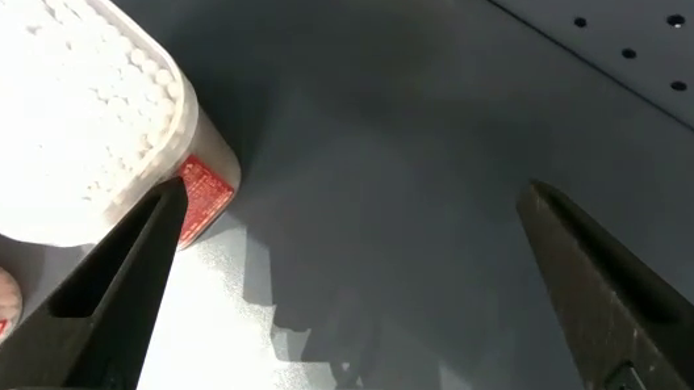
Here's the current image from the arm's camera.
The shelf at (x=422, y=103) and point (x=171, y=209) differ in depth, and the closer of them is point (x=171, y=209).
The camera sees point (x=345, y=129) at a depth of 19.2 cm.
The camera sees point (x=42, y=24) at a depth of 11.4 cm.
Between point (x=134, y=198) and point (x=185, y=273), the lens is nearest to point (x=134, y=198).
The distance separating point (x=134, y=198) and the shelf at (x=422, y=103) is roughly 13.0 cm.
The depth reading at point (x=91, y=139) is 11.5 cm.
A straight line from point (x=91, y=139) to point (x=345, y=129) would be 10.5 cm long.
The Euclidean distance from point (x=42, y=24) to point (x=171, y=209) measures 6.3 cm.
